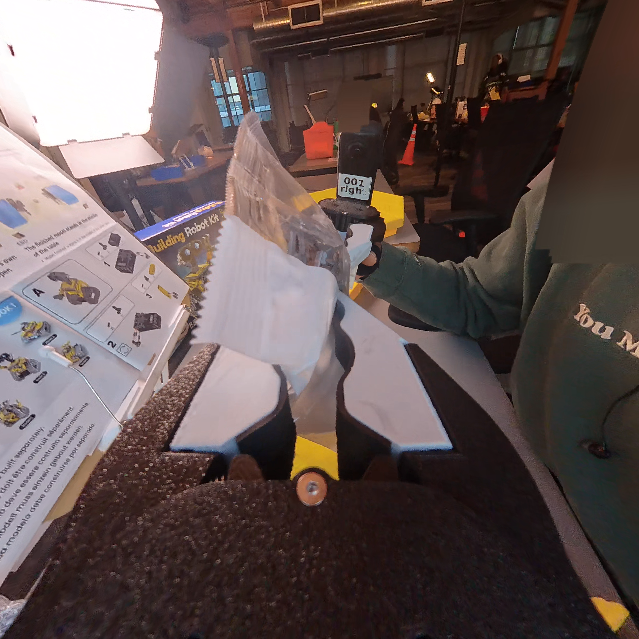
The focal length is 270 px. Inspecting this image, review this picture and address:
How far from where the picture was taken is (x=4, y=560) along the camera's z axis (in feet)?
0.527

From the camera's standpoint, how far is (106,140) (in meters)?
0.563

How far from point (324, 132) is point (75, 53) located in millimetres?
2910

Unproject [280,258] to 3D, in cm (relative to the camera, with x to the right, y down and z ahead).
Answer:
(-1.4, -2.2, 9.5)

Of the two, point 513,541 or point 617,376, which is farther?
point 617,376

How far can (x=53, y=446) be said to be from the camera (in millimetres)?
205

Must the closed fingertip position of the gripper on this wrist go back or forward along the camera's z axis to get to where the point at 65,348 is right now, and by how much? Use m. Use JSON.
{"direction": "forward", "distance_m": 0.090}

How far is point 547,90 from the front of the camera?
13.729 feet

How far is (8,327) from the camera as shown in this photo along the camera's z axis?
0.215 metres

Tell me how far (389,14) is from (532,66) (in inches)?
107.76

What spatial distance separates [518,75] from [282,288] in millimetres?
7554

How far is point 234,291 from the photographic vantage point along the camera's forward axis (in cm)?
8.1

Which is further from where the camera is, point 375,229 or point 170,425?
point 375,229

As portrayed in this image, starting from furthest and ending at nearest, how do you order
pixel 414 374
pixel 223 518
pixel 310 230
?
1. pixel 310 230
2. pixel 414 374
3. pixel 223 518

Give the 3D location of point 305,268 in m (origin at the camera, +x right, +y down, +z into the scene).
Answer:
(-0.005, -0.019, 0.103)

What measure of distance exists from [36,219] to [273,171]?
328mm

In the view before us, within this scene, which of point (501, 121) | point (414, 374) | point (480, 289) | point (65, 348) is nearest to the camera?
point (414, 374)

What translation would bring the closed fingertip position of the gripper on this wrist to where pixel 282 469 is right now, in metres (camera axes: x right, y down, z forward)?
(-0.037, 0.161, 0.109)

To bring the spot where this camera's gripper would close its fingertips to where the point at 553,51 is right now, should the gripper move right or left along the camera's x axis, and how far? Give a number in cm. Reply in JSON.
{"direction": "right", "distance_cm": 402.8}

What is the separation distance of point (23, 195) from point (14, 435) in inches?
9.77

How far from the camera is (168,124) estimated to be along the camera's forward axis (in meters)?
0.595

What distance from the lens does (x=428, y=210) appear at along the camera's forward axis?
128.15 inches

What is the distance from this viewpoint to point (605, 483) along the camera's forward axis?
26.2 cm

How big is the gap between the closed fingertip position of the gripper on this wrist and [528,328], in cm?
32.2

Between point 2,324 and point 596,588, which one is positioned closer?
point 2,324

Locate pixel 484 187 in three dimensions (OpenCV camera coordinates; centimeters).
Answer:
(73.4, -58.7, 119.3)

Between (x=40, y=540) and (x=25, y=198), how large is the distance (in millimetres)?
395
